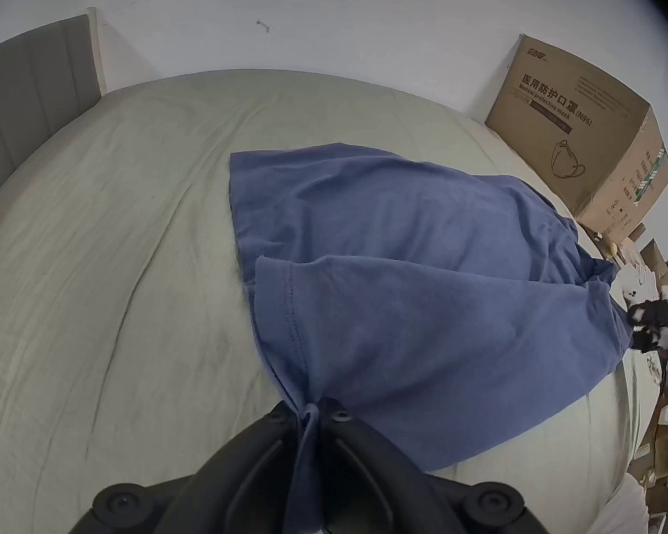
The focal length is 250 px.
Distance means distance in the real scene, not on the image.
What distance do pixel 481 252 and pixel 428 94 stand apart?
0.883 meters

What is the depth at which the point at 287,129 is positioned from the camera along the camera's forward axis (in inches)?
13.24

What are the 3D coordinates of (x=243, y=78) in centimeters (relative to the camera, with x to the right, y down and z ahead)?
(-23.3, -54.1, 56.3)

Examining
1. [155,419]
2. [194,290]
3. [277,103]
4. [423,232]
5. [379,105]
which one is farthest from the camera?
[379,105]

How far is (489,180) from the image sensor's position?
37.8cm

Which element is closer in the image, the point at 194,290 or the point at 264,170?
the point at 194,290

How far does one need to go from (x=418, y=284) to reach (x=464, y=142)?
0.529m

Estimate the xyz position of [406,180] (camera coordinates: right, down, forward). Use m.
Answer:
(0.085, -0.102, 0.282)

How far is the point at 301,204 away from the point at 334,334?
12.3 centimetres

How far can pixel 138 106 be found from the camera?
0.391 m

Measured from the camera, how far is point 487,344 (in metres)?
0.175

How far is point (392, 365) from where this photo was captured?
0.491 feet

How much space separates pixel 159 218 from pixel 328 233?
15.0 centimetres

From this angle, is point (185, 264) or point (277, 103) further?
point (277, 103)

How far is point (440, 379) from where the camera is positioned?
6.06 inches

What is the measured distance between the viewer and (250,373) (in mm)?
132

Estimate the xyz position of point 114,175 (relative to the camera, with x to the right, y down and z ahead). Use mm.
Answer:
(-258, -121, 219)

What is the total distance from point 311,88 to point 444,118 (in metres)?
0.396

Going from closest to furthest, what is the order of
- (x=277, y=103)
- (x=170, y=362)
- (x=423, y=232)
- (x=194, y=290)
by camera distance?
(x=170, y=362) < (x=194, y=290) < (x=423, y=232) < (x=277, y=103)

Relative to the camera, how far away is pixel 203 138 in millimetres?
289

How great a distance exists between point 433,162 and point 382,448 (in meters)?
0.403

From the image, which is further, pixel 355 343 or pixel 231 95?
pixel 231 95

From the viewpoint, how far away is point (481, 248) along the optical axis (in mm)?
251
